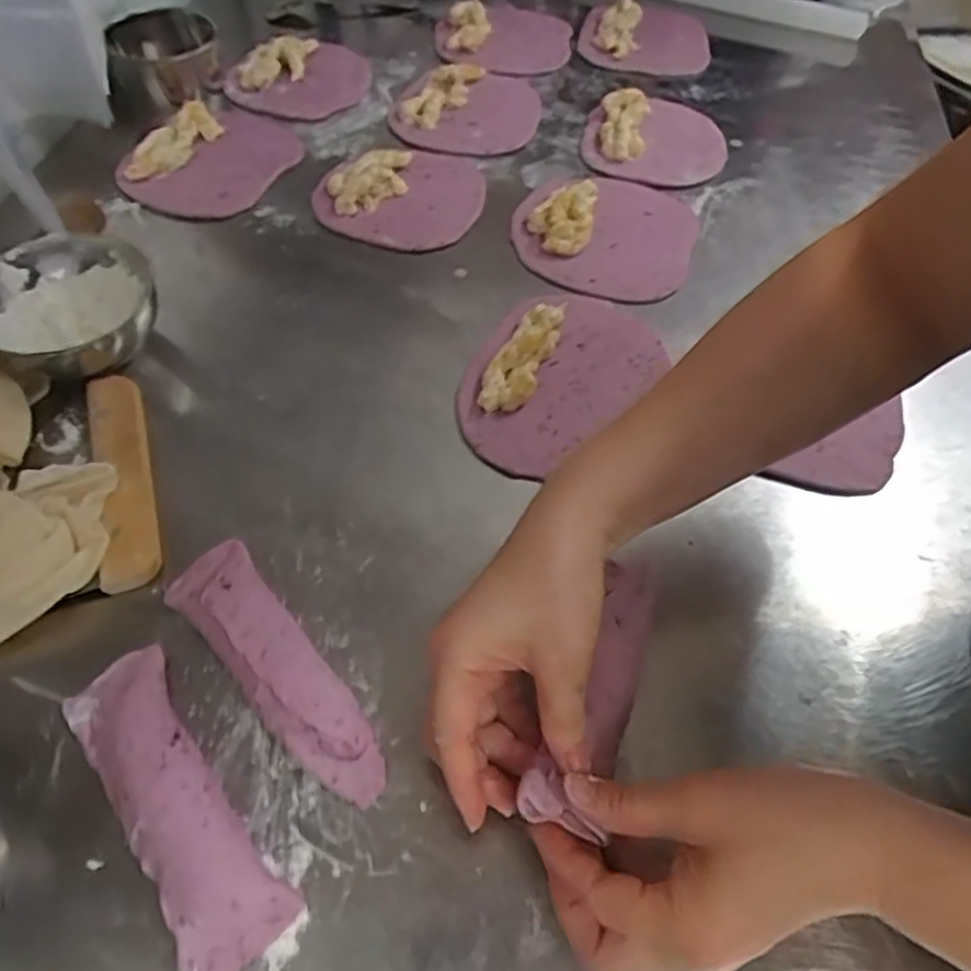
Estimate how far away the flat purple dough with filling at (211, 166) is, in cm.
62.7
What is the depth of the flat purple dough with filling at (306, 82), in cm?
71.2
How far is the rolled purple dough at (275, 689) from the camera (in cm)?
37.0
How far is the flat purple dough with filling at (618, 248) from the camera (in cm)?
59.1
